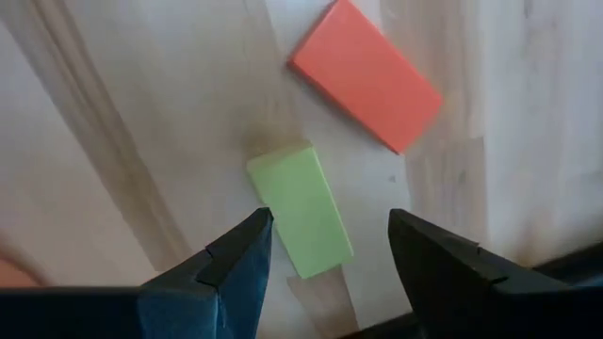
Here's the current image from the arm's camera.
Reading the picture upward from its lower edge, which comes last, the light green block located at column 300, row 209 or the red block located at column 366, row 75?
the red block

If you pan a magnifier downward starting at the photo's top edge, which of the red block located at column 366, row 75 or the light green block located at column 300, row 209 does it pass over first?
the red block

